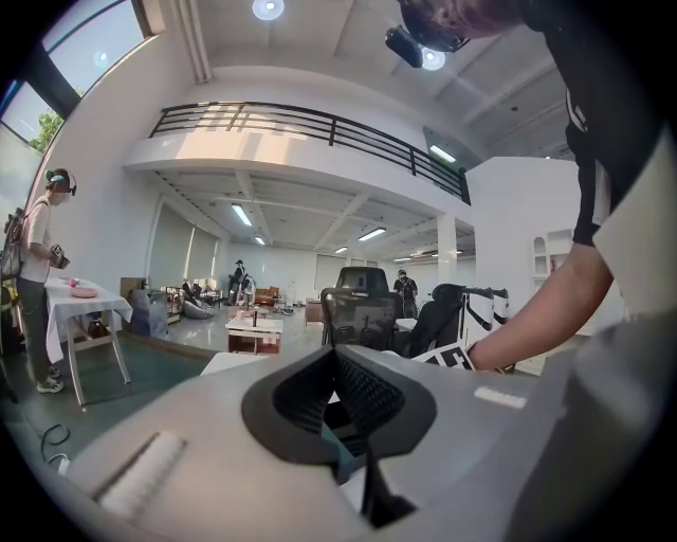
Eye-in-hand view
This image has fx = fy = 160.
Measured from the camera, the point at <235, 177> is 7.5ft away.
Of the pair the point at <346, 258> and the point at <260, 233>, the one farther out is the point at <346, 258>.
Of the point at <367, 168> and the point at <273, 152>, the camera is closer to the point at <273, 152>.
The actual distance between the point at <235, 177> and the point at <273, 152> is close to 3.6ft.
From where the picture was taken, the point at <463, 172> is about 9.5ft away.
The direct distance between the point at <367, 168> and the point at <409, 155> works out to 4.3ft.
